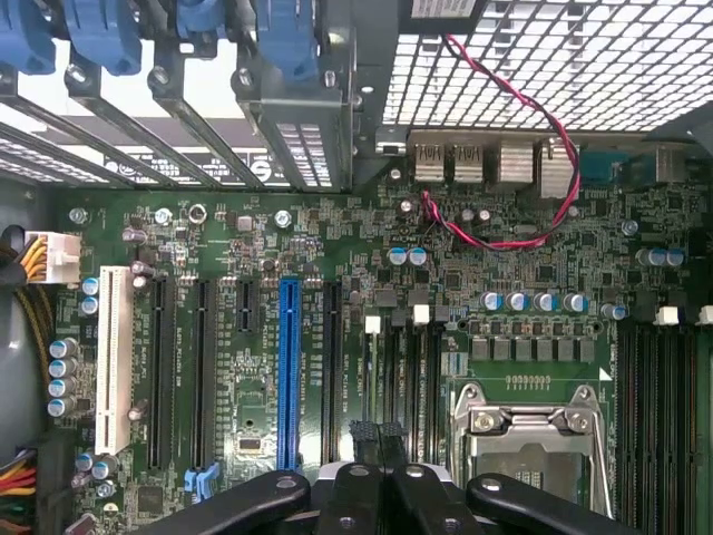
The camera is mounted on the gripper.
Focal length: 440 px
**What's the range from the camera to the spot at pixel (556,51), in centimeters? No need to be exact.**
Approximately 12 cm.

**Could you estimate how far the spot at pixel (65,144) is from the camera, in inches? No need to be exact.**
Approximately 6 in.

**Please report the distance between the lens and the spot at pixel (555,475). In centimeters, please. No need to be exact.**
Approximately 21 cm.

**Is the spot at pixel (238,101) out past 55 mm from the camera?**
Yes.

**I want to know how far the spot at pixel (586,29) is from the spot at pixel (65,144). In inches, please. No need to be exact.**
Approximately 6 in.

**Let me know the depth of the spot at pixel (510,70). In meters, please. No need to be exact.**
Approximately 0.13 m.

